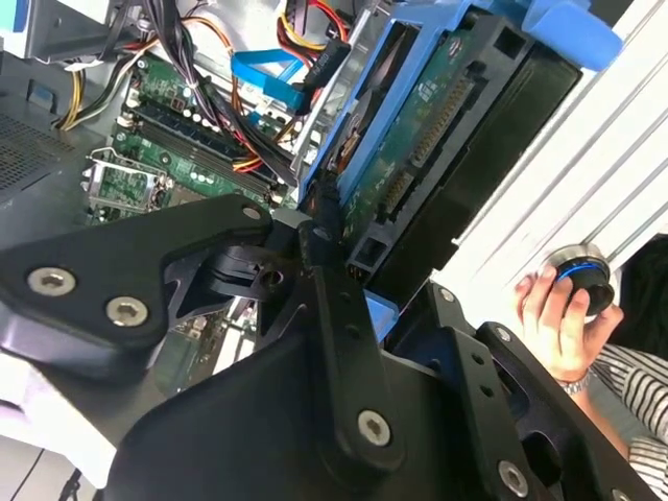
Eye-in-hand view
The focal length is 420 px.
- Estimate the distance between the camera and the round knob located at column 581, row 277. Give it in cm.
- approximately 42.7 centimeters
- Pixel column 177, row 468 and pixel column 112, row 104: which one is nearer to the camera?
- pixel column 177, row 468
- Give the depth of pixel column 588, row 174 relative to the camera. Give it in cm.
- approximately 41.2 centimeters
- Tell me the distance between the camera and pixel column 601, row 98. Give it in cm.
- approximately 37.4 centimeters
